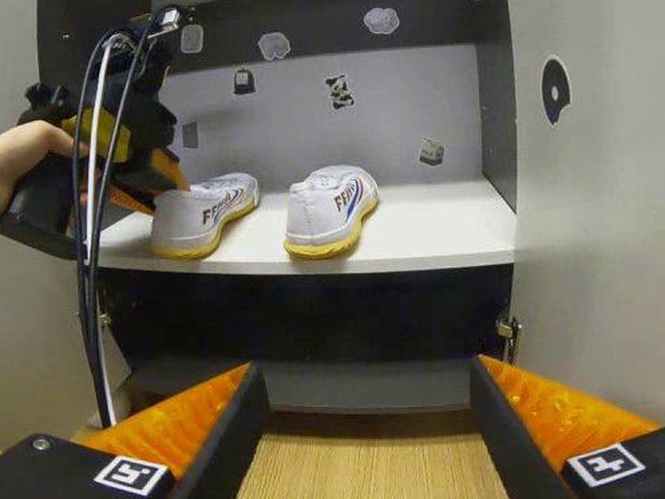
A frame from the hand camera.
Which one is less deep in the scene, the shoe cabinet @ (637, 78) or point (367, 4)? The shoe cabinet @ (637, 78).
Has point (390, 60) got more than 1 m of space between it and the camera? No.
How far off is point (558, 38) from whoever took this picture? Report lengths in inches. About 7.6 in.
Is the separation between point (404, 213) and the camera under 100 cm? Yes.
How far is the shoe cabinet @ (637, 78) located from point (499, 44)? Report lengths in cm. About 31.3 cm.
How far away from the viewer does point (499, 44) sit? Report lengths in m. About 0.382 m.
